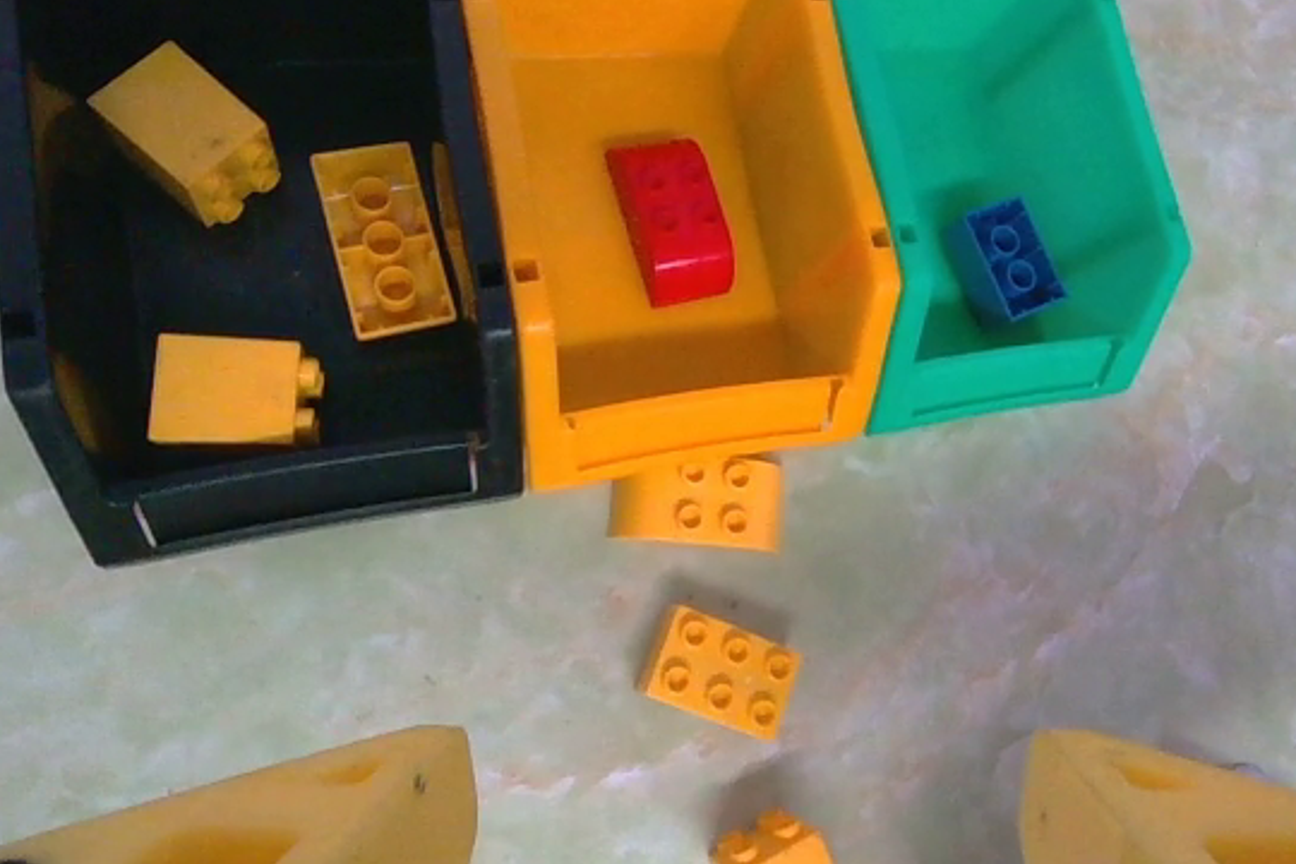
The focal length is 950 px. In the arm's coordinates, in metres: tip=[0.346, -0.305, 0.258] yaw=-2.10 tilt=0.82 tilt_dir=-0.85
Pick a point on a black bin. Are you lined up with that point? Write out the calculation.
Black bin: pixel (66, 426)
Going straight down, the gripper lands at: (521, 680)
Gap right in the image ≈ -0.121 m
Gap up in the image ≈ 0.060 m
Image right, in the arm's axes = (cos(yaw), sin(yaw)) = (cos(-2.10), sin(-2.10)) = (-0.505, -0.863)
Image up, in the arm's axes = (-sin(yaw), cos(yaw)) = (0.863, -0.505)
Move = gap right × image right + gap up × image up = -0.121 × (-0.505, -0.863) + 0.060 × (0.863, -0.505) = (0.113, 0.074) m
Target = tip + move = (0.346, -0.305) + (0.113, 0.074) = (0.459, -0.231) m
Distance to move = √(0.113² + 0.074²) = 0.135 m
Lined up (within 0.02 m)? 0.135 ≥ 0.02, so no
